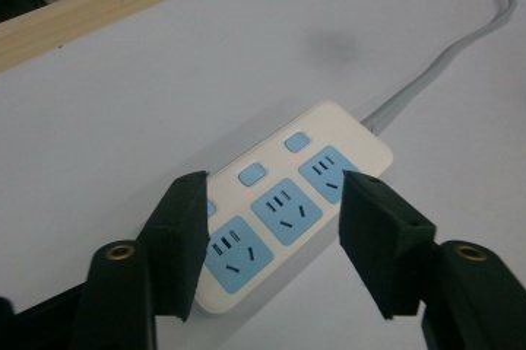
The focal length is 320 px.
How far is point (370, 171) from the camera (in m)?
0.217
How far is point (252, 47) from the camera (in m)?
0.309
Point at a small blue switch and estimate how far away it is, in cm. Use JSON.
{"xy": [254, 171], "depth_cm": 21.1}
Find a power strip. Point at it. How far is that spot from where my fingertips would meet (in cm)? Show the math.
Where the fingertips would meet: pixel (274, 196), depth ≈ 11.4 cm
Power strip: pixel (275, 188), depth ≈ 20.6 cm
Ahead = object depth - fingertip depth = 20.6 - 11.4 = 9.2 cm
Right of the fingertips ≈ 0.9 cm
Down from the fingertips ≈ 0.1 cm
Straight-line distance = √(ahead² + right² + down²) = √(9.2² + 0.9² + 0.1²) = 9.2 cm
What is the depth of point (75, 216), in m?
0.219
